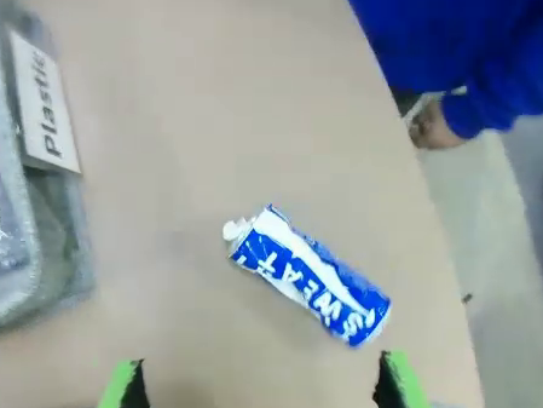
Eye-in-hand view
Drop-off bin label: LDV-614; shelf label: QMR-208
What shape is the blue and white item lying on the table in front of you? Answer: It is roughly cylindrical, with a crumpled end.
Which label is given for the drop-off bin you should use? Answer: The drop-off bin's label is LDV-614.
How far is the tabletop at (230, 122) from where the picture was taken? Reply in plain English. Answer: The depth of the tabletop at (230, 122) is 14.6 inches.
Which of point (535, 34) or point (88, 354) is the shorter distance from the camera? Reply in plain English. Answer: Measured from the camera, the closer of point (535, 34) and point (88, 354) is point (88, 354).
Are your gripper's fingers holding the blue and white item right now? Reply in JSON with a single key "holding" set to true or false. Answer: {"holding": false}
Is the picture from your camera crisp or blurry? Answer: The picture is somewhat blurry, with soft edges and smeared detail.
